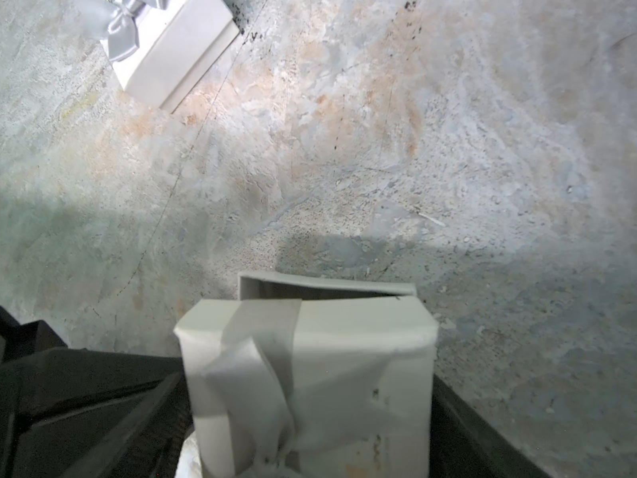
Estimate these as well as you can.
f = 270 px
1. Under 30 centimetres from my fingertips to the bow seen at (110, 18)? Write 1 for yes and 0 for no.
1
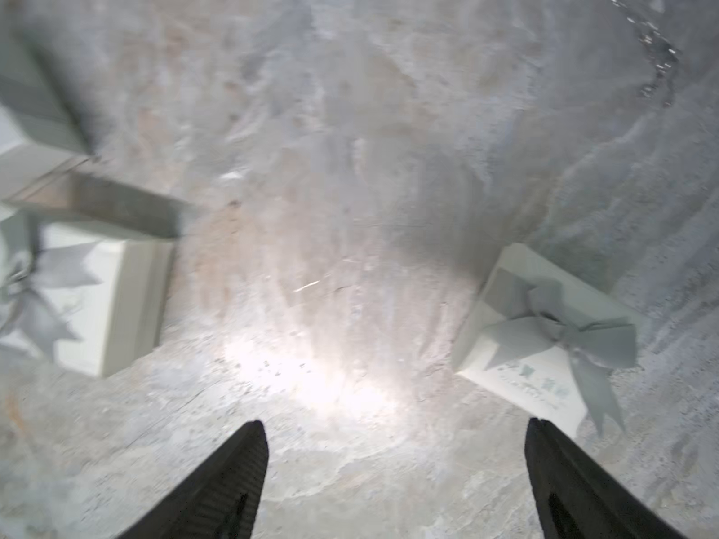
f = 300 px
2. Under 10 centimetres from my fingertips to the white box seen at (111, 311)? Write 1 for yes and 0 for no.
0
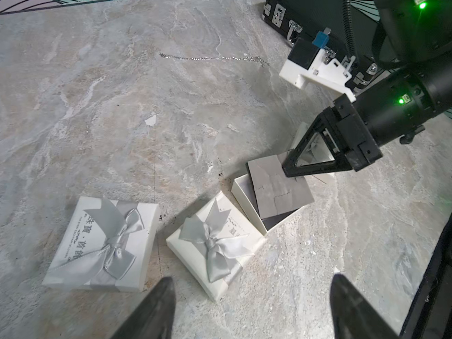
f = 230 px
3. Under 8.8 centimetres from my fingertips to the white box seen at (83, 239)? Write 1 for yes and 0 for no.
0
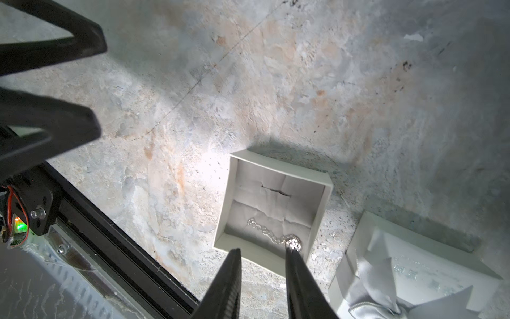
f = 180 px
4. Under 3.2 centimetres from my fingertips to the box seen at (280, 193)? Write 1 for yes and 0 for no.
0
